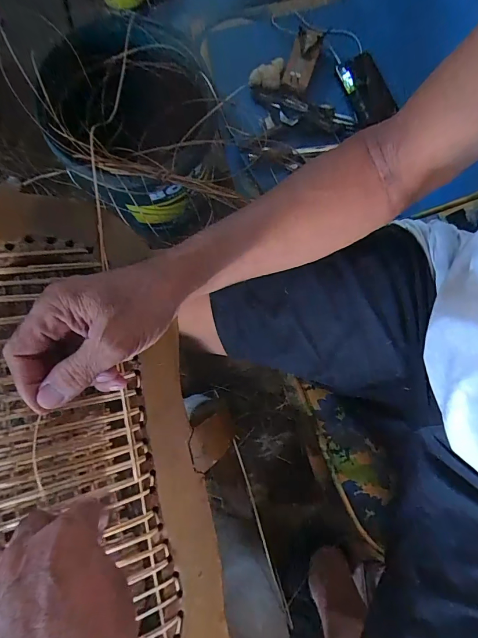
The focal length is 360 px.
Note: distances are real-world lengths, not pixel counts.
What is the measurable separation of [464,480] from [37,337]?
398mm

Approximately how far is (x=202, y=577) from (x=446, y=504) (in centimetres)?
25.0

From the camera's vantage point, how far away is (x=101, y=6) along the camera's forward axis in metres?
0.94

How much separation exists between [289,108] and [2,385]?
67.3 centimetres

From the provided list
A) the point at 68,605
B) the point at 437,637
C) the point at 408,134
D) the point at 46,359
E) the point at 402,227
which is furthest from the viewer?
the point at 402,227

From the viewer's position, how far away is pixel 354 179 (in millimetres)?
313

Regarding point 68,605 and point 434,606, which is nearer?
point 68,605

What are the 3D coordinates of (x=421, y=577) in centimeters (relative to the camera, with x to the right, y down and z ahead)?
(18.7, 26.6, 37.5)

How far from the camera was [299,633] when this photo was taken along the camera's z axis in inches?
24.67

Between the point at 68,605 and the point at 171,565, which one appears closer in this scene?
the point at 68,605

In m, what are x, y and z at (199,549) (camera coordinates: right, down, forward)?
(-0.035, 0.205, 0.325)

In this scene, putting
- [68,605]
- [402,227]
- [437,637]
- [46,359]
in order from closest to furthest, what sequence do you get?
[68,605] → [46,359] → [437,637] → [402,227]

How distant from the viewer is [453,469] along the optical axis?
0.36 metres

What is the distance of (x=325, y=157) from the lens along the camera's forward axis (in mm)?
325

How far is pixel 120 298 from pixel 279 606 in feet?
1.43

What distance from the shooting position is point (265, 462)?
0.80 meters

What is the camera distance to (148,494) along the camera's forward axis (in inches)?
12.03

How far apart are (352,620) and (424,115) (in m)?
0.62

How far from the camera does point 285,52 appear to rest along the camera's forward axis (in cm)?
85.1

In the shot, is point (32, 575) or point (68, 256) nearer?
point (32, 575)

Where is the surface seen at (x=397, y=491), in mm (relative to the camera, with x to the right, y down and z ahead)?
(187, 204, 432)

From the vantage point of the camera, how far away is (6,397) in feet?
0.90

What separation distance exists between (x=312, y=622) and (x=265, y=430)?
338mm
